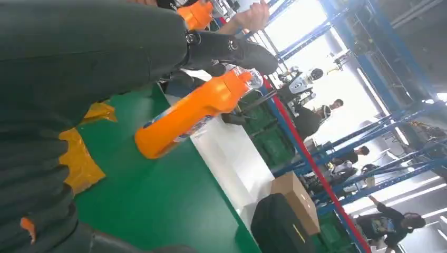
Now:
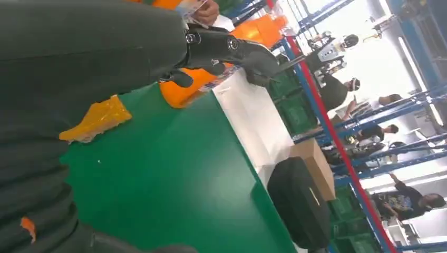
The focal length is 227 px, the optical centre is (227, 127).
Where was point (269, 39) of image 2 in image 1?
[236, 92]
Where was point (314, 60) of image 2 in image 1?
[286, 93]
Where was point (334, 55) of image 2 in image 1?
[304, 87]
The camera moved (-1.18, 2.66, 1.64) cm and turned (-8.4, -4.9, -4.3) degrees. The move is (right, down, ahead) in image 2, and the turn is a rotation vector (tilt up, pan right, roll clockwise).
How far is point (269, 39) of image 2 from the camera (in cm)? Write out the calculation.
In image 1: (236, 92)
Lens distortion: small
Without the rotation = (236, 92) rotated by (8.4, 4.9, 4.3) degrees = (260, 58)
Disparity in y = 58 − 39 = 19 px
Pixels from centre = 58 − 127 = -69 px
Depth = (focal length × move down − pixels from centre × move ahead) / disparity = (227 × 2.66 − (-69) × 1.64) / 19 = (603.82 − (-113.16)) / 19 = 716.98 / 19 = 37.7 cm
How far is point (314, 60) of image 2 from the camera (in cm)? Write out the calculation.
In image 1: (286, 93)
Lens distortion: small
Without the rotation = (286, 93) rotated by (8.4, 4.9, 4.3) degrees = (313, 62)
Disparity in y = 62 − 60 = 2 px, too small to triangulate
Estimated depth ≈ 324.2 cm
